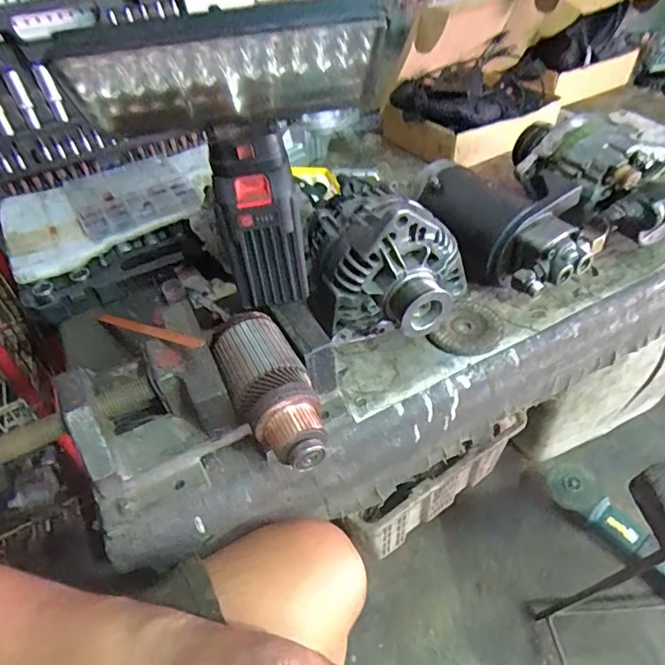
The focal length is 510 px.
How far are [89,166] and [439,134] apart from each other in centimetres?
60.3

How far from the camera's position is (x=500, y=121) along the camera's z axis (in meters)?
0.890

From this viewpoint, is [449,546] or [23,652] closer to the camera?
[23,652]

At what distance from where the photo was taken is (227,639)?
33.3 cm

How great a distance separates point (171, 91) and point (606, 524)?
100.2 cm

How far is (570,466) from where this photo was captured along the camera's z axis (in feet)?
3.235

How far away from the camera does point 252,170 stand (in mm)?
439

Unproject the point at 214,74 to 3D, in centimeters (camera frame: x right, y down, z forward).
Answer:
(-8.5, -18.6, 36.5)

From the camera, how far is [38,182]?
807mm

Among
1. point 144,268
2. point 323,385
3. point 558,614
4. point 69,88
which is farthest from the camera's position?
point 558,614

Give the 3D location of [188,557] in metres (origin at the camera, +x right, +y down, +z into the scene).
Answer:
(-0.137, 0.214, 0.479)

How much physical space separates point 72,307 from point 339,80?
1.523ft

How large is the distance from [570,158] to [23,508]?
40.02 inches

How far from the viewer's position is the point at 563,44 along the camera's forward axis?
998 millimetres

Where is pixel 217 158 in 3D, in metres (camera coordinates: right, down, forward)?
(-0.096, -0.145, 0.423)

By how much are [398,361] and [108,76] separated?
40.2 cm

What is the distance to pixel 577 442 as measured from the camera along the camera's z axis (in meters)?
1.081

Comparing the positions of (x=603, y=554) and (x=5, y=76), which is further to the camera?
(x=603, y=554)

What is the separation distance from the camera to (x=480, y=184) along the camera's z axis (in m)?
0.663

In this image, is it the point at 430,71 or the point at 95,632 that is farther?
the point at 430,71

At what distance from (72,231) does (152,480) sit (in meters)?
0.419

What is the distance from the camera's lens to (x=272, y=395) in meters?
0.432

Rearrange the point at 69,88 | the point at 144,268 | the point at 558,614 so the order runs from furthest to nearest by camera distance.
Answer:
the point at 558,614 → the point at 144,268 → the point at 69,88
